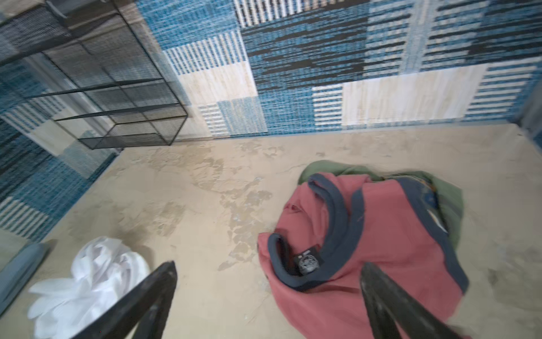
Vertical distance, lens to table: 34.0 cm
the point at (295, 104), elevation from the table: 6.5 cm
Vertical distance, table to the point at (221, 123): 3.3 cm
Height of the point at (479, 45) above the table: 13.6 cm
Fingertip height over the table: 24.0 cm
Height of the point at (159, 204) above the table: 0.0 cm
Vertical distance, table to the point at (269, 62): 17.3 cm
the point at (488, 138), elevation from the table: 0.0 cm
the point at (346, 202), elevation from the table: 10.2 cm
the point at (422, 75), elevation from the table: 9.8 cm
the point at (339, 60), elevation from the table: 15.2 cm
